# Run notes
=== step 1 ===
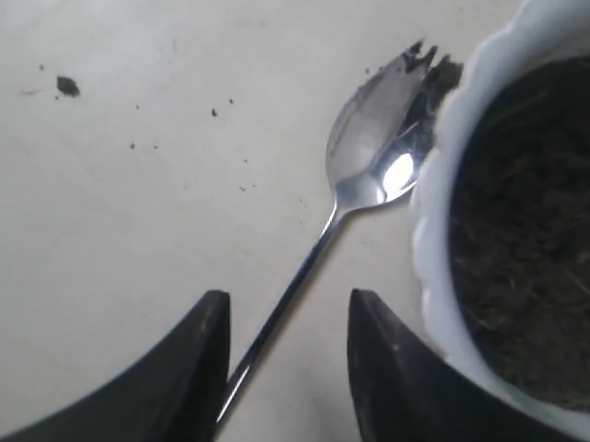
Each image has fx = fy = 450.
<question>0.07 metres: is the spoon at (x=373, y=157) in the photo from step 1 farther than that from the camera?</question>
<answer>yep</answer>
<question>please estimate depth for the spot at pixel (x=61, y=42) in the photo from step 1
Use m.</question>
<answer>roughly 0.172 metres</answer>
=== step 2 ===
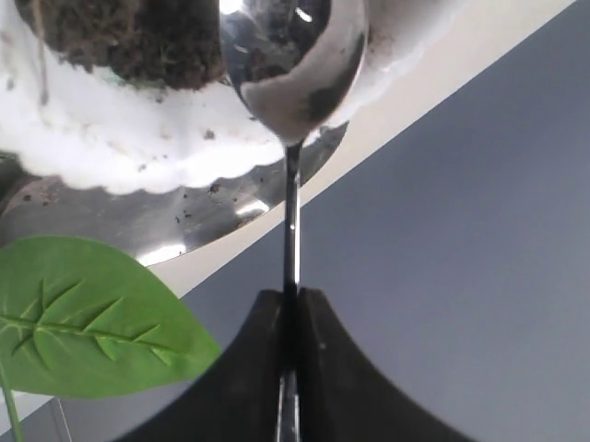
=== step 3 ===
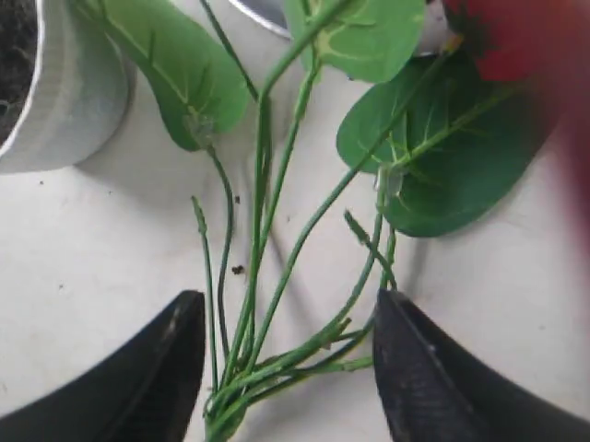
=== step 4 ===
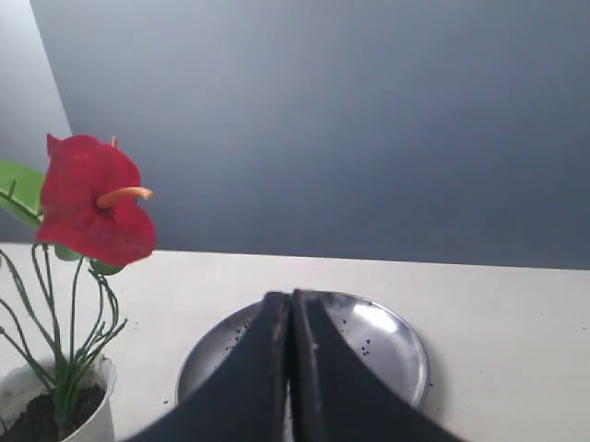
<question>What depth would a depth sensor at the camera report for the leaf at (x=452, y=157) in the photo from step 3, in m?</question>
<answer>roughly 0.200 metres</answer>
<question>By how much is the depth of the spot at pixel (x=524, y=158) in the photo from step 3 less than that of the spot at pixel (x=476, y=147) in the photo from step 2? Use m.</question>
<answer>0.551 metres</answer>
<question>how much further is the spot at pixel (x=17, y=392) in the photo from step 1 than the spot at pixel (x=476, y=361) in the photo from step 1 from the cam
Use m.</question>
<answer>roughly 0.071 metres</answer>
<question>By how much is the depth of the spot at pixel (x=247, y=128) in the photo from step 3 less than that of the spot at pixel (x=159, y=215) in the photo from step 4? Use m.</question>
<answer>0.888 metres</answer>
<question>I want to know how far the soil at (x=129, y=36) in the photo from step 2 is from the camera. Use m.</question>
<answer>roughly 0.134 metres</answer>
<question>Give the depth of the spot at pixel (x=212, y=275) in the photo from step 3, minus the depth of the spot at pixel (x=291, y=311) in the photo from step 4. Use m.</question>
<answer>0.142 metres</answer>
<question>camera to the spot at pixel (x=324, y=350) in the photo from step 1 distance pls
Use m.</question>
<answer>roughly 0.173 metres</answer>
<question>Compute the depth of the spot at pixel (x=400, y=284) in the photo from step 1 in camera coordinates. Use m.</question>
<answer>roughly 0.175 metres</answer>
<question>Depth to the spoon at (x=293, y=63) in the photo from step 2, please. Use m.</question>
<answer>roughly 0.120 metres</answer>
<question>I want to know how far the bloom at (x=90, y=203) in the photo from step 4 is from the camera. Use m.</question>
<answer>roughly 0.275 metres</answer>
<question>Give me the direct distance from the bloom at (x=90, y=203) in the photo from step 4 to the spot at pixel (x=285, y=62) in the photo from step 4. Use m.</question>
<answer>roughly 0.694 metres</answer>
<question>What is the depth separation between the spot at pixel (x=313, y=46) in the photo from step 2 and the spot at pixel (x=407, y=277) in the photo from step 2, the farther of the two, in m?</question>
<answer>roughly 0.712 metres</answer>
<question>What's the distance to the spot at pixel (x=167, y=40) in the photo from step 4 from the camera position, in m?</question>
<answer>roughly 0.929 metres</answer>
